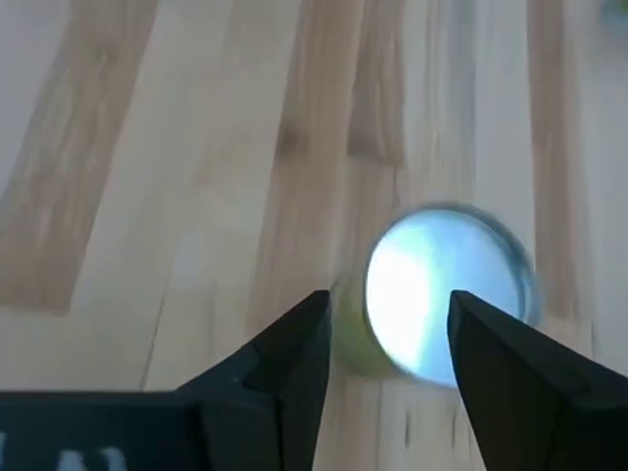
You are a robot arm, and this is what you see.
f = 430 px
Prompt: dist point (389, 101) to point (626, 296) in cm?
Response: 20.6 cm.

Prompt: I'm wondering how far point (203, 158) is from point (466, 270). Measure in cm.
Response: 16.9 cm.

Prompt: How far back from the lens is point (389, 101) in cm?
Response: 28.4 cm.

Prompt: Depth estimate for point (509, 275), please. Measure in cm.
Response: 15.6 cm.

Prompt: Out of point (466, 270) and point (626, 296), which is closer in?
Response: Point (466, 270).

